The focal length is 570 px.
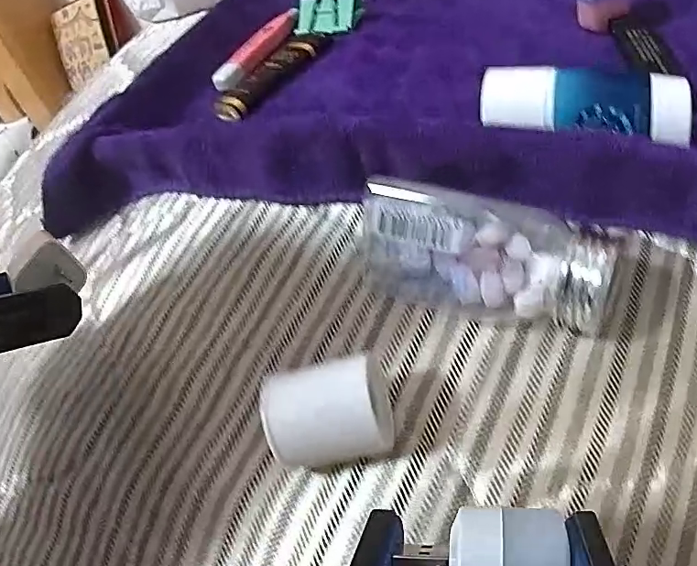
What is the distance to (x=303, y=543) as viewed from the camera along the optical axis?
0.494 ft

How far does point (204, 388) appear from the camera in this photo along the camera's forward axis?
20.1 centimetres

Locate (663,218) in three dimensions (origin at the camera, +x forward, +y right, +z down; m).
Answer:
(0.166, 0.102, -0.025)

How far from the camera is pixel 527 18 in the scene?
286 millimetres

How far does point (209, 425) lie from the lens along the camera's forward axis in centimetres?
19.0

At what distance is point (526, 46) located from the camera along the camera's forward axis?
267 millimetres

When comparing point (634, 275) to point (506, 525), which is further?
point (634, 275)

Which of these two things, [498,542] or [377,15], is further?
[377,15]

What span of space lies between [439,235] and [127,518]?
0.143m

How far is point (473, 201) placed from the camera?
16.2cm

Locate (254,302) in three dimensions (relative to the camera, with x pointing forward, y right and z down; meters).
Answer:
(0.219, -0.037, 0.007)

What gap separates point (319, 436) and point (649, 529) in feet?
0.301

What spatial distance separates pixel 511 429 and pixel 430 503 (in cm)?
3.2

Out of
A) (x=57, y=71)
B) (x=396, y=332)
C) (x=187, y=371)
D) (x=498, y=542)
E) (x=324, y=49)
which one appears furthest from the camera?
(x=57, y=71)

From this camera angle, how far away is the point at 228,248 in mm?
246

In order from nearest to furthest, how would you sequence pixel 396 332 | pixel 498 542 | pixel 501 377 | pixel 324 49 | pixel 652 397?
pixel 498 542 → pixel 652 397 → pixel 501 377 → pixel 396 332 → pixel 324 49

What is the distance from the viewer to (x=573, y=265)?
146 mm

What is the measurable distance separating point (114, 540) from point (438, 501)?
0.118m

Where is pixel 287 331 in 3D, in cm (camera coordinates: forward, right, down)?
(20.3, -2.2, 1.7)

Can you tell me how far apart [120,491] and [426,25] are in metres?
0.285

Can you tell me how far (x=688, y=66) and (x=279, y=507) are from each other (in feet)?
0.849

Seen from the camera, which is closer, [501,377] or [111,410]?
[501,377]

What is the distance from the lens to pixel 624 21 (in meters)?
0.245
